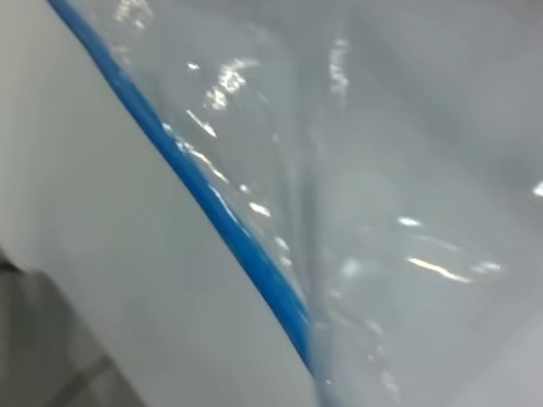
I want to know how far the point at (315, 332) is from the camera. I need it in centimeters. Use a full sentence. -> From the viewpoint of this photo, the point at (315, 332) is 30.5 cm away.
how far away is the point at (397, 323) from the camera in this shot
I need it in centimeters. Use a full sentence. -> The z-distance from the camera to the point at (397, 323) is 26.9 cm.
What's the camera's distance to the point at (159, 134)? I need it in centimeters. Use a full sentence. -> The picture puts the point at (159, 134) at a depth of 36.7 cm.
